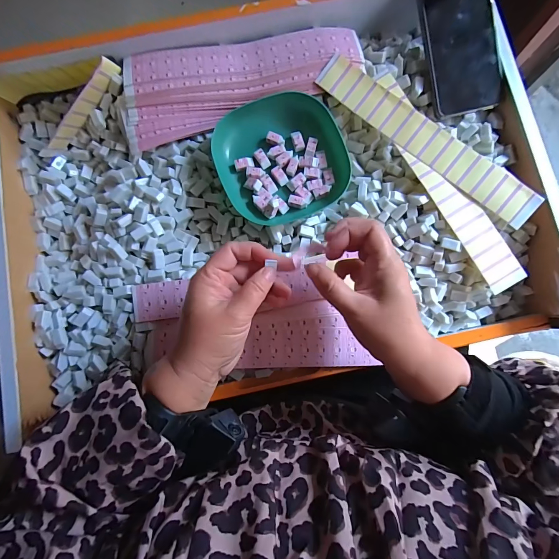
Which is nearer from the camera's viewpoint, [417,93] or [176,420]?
[176,420]

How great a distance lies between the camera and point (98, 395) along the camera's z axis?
0.239 metres

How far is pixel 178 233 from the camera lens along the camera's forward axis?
0.361 m

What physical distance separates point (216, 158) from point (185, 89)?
0.090 metres

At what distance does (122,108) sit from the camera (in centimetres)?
35.3

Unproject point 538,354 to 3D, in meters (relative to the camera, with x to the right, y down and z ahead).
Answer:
(0.520, 0.151, 0.633)

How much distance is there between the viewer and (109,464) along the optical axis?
227 mm

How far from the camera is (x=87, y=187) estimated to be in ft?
1.253

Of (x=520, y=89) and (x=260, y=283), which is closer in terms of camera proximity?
(x=260, y=283)

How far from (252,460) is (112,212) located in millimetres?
288

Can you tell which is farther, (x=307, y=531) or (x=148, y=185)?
(x=148, y=185)

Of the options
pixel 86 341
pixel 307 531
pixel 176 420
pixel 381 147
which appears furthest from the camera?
pixel 381 147

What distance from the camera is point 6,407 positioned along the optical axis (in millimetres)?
296

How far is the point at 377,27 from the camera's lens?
38.8cm

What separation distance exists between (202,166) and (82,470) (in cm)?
31.4

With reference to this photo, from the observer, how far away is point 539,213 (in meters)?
0.336

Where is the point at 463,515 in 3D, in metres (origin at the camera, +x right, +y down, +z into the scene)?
(0.110, 0.141, 0.188)

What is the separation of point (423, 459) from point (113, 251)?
345 mm

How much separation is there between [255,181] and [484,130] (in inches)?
10.11

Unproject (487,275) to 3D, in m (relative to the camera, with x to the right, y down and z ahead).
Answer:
(0.218, -0.005, 0.330)

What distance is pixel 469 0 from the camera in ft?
1.089

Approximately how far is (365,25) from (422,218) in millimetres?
246

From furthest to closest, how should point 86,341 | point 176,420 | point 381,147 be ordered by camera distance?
1. point 381,147
2. point 86,341
3. point 176,420
